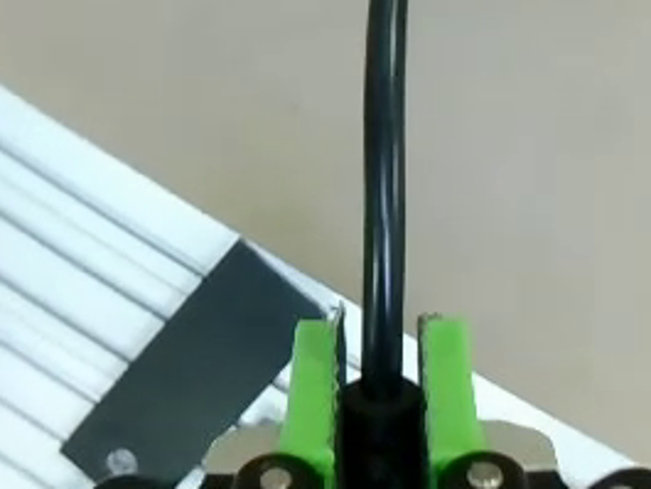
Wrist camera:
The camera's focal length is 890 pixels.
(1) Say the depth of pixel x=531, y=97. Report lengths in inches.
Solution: 11.4in
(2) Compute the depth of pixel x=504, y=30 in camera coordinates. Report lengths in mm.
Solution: 286mm
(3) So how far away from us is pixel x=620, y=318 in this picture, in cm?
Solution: 30.1cm
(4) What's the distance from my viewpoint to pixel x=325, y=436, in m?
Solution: 0.116m
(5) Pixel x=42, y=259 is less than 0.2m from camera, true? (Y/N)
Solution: N
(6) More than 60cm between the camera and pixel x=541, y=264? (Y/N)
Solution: N
